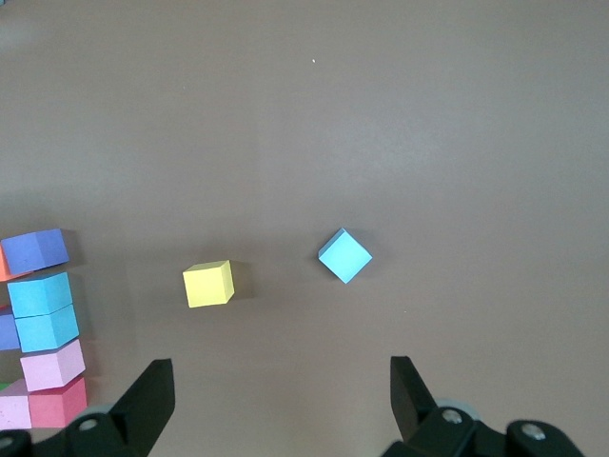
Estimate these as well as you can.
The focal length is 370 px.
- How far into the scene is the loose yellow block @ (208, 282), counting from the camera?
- The camera is 58.7 cm from the loose yellow block @ (208, 282).
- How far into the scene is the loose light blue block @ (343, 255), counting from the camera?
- The camera is 57.8 cm from the loose light blue block @ (343, 255).
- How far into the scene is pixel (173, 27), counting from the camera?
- The camera is 59.9 cm from pixel (173, 27).
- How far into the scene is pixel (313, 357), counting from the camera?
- The camera is 65.9 cm from pixel (313, 357).
